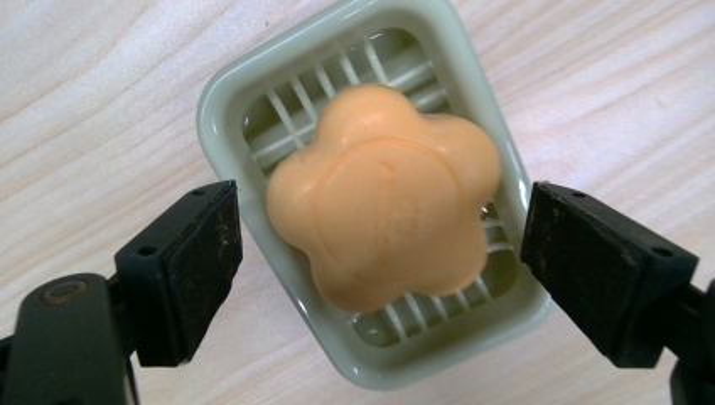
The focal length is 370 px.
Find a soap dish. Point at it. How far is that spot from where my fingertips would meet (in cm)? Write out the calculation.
Where the fingertips would meet: pixel (388, 227), depth: about 11.4 cm
Soap dish: pixel (393, 43), depth: about 13.0 cm
Ahead = object depth - fingertip depth = 13.0 - 11.4 = 1.6 cm
Right of the fingertips: about 0.3 cm
Down from the fingertips: about -6.4 cm
Straight-line distance = sqrt(ahead^2 + right^2 + down^2) = sqrt(1.6^2 + 0.3^2 + (-6.4)^2) = 6.6 cm
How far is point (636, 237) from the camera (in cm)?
7.1
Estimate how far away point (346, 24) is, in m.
0.110
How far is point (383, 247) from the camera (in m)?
0.097
